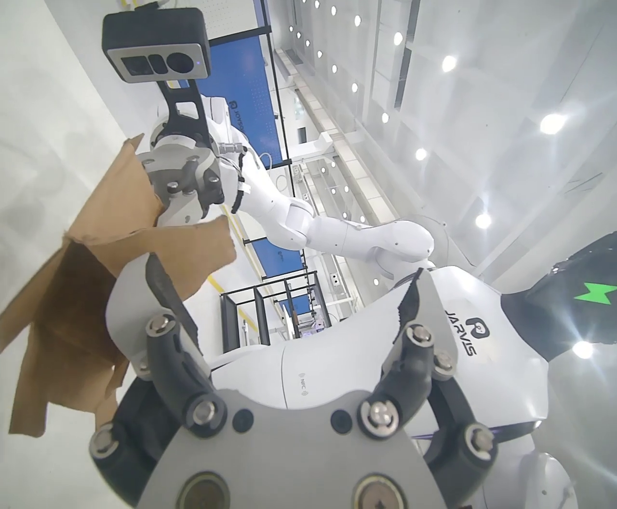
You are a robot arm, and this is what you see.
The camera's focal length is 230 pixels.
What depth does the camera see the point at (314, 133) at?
Around 661.2 cm.
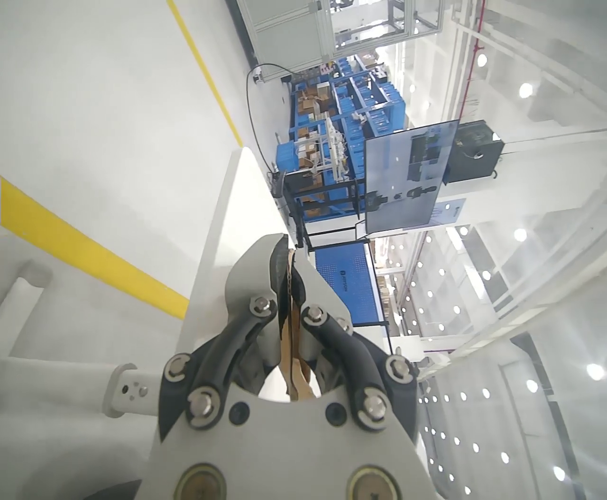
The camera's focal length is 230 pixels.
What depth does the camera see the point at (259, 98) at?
Around 266.4 cm.
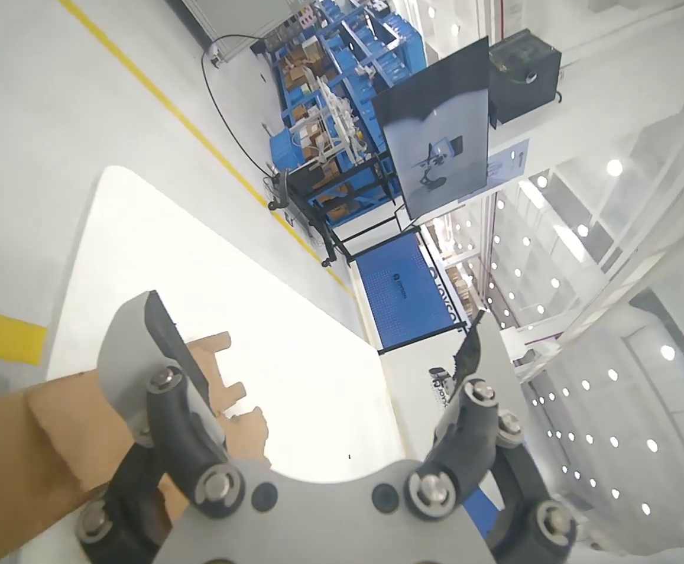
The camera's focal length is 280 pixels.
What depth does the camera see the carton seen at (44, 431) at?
Around 13.7 cm.
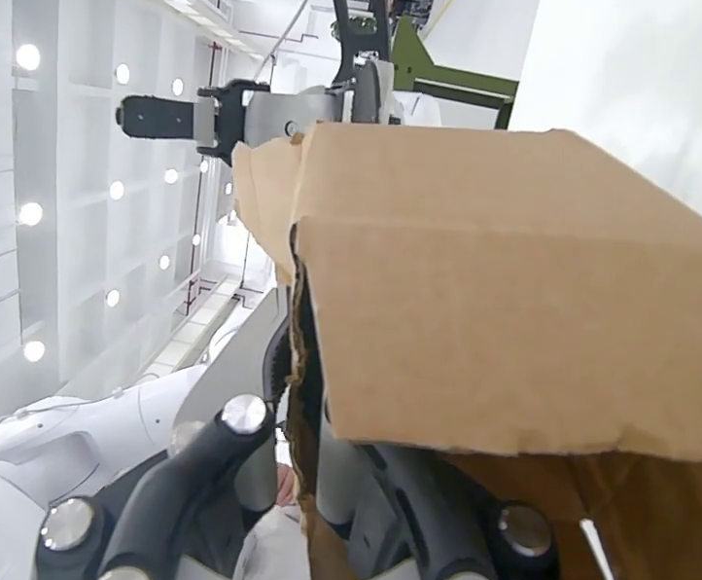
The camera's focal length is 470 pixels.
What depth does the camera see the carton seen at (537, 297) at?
Around 6.6 cm.
